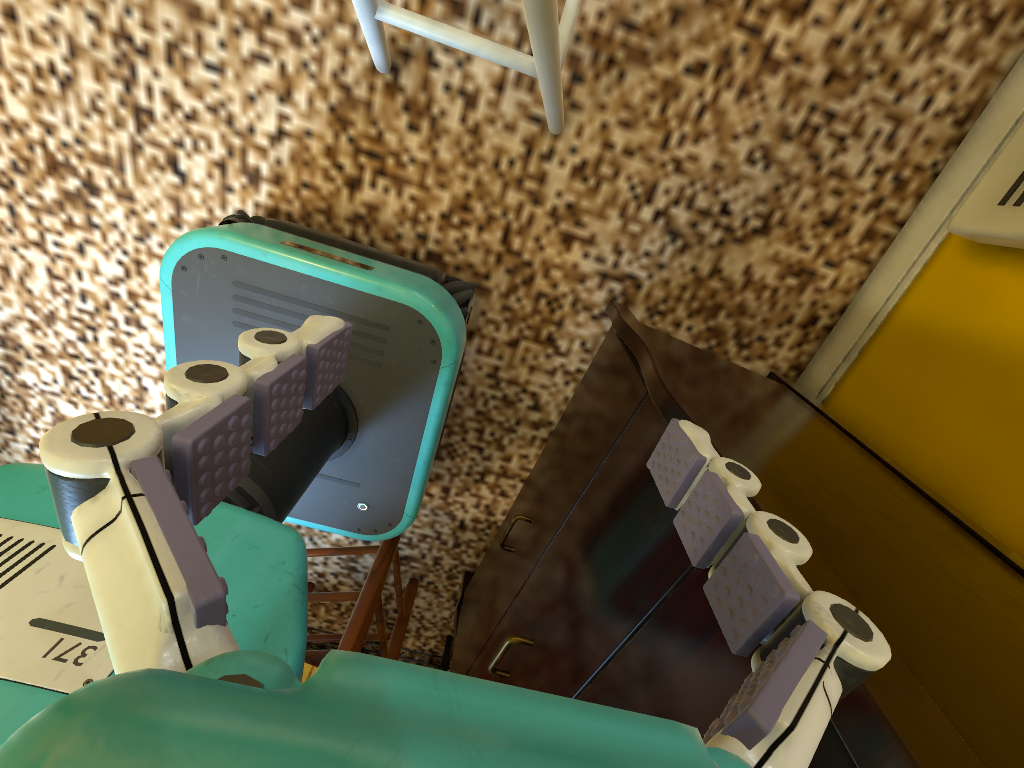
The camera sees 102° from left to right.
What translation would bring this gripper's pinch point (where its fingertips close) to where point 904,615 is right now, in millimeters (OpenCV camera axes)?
(269, 153, 133)

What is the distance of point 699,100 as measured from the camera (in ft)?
2.294

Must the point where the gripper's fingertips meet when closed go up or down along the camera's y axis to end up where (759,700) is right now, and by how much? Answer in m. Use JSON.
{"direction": "down", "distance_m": 0.044}

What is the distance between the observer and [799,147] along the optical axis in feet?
2.374

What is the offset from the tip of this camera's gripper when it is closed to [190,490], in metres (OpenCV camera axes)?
(-0.061, 0.015, -0.070)

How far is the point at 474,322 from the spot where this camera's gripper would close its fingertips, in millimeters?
755

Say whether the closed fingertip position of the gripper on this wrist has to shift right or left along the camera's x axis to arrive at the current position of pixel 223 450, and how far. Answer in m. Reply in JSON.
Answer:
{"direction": "left", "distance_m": 0.059}

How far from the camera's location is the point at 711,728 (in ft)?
0.242

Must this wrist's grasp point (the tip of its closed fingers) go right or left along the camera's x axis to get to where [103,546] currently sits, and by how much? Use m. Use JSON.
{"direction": "left", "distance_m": 0.059}

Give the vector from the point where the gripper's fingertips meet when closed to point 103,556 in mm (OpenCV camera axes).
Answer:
(-59, 20, -90)

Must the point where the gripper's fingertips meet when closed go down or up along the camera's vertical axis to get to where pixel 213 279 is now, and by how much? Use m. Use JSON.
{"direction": "up", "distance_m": 0.163}

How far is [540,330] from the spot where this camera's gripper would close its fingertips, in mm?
753

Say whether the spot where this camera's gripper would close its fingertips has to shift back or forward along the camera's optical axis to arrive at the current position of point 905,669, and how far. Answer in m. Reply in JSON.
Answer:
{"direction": "forward", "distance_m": 0.071}

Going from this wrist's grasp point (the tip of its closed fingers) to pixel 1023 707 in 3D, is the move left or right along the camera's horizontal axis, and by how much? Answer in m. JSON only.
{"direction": "right", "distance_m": 0.307}

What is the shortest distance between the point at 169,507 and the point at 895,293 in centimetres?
103.9

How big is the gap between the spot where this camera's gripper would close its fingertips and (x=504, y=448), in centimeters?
89.4

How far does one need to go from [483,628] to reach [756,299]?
0.876 m

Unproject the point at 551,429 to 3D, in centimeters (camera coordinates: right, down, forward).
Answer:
(9.6, 11.0, 100.0)

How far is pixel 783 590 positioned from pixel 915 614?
1.063 feet

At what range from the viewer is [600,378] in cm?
74.0
